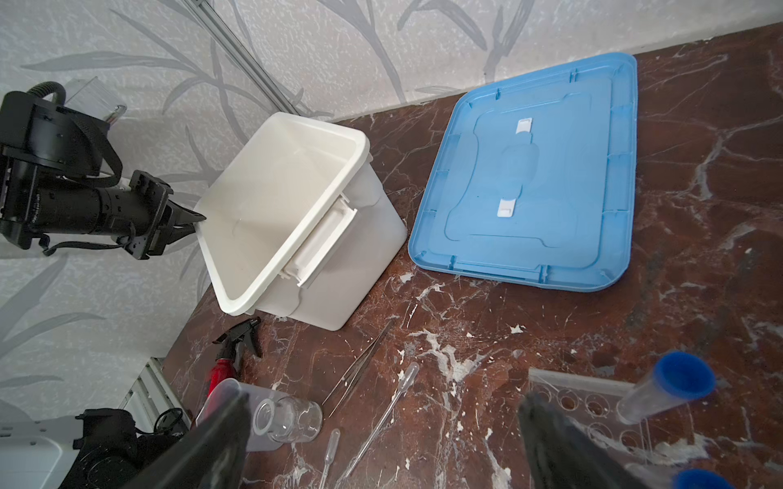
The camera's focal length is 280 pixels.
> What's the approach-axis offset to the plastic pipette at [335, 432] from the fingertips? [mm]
approx. 149 mm
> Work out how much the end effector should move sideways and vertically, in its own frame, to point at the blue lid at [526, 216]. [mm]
right by 185 mm, down by 37 mm
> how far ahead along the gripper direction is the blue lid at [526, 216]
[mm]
approx. 261 mm
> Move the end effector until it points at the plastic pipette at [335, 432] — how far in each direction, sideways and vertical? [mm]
left by 54 mm, down by 262 mm
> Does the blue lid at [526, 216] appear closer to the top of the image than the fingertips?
yes
